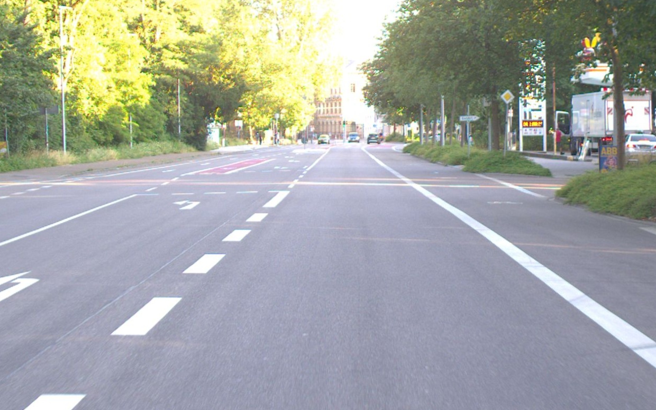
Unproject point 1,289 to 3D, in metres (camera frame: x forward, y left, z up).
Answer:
(18.42, 3.30, -0.85)

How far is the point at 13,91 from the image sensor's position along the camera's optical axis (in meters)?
73.4

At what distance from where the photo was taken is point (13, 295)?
1762 centimetres

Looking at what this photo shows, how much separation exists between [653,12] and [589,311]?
51.6 ft

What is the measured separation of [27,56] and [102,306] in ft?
195

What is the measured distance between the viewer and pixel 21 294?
1773 cm

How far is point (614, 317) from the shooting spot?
50.9 ft

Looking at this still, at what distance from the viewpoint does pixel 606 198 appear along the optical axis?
125 feet

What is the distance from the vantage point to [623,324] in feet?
49.2

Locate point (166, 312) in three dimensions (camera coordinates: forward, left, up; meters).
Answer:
(15.44, 1.37, -0.91)

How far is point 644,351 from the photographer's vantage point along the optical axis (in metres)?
13.1

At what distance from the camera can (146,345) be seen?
1308 centimetres

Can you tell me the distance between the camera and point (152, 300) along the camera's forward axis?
16582 millimetres

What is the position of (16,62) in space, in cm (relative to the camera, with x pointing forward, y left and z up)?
(7472, 1283, 583)
